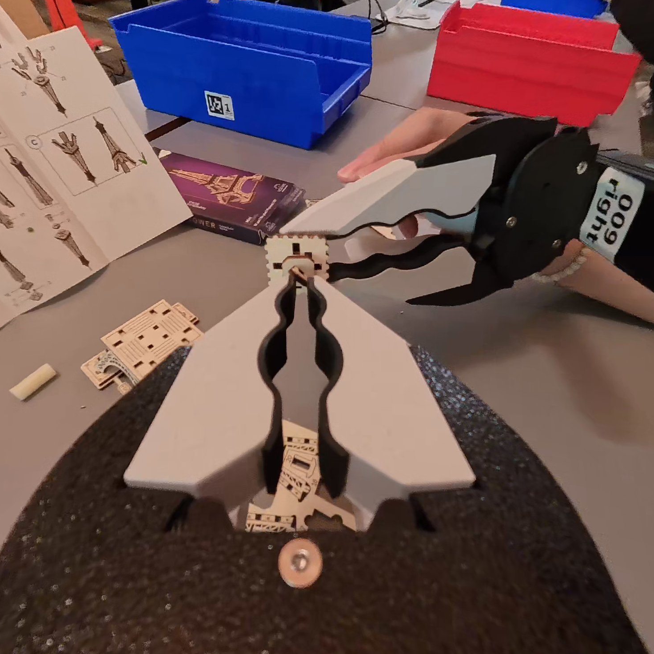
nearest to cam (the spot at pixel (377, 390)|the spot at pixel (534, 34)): the spot at pixel (377, 390)
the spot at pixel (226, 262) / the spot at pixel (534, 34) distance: 75.3 centimetres
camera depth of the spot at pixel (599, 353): 30.1 centimetres
